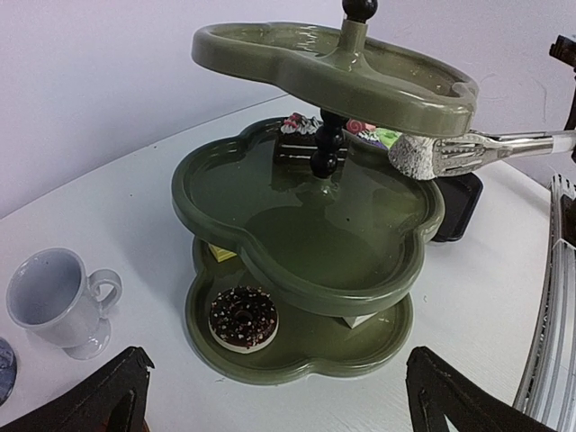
The side of the gripper that the pale bluish cup is on is the left.
The pale bluish cup lies ahead of the gripper tips, along the gripper axis, by 120mm.
The forward distance from the fingertips along the tool axis to the chocolate doughnut is 144mm.
Measured against the claw, the chocolate doughnut lies left.
